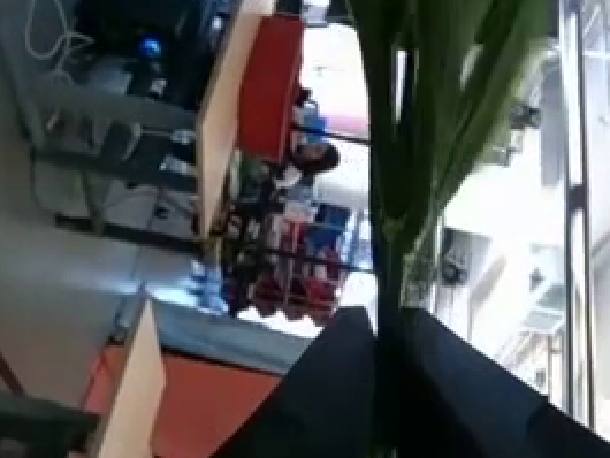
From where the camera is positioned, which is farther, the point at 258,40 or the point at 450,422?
the point at 258,40

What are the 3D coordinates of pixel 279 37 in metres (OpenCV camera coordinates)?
(-0.109, -0.829, 3.239)

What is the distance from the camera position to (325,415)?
7.2cm

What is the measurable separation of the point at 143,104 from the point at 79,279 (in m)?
1.499

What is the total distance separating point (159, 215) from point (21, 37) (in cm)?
134.7

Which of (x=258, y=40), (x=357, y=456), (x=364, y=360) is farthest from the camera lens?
(x=258, y=40)

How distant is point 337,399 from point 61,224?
12.399 ft

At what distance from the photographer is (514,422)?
0.232 ft

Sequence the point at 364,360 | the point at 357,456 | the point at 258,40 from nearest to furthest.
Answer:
the point at 357,456
the point at 364,360
the point at 258,40

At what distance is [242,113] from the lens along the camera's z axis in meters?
3.124

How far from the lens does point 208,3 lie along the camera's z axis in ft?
11.676

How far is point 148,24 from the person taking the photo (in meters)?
3.331

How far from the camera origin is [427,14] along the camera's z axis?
101 millimetres

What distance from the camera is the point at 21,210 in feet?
10.479

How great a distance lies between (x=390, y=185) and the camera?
105 millimetres

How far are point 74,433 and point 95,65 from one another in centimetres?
177.7

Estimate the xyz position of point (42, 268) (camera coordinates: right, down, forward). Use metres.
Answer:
(-1.235, 0.183, 3.550)

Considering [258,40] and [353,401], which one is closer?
[353,401]

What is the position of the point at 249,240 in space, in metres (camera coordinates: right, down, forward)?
(-0.279, 0.057, 3.824)

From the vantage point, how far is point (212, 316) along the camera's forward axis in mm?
4272

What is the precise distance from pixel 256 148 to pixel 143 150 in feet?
1.678
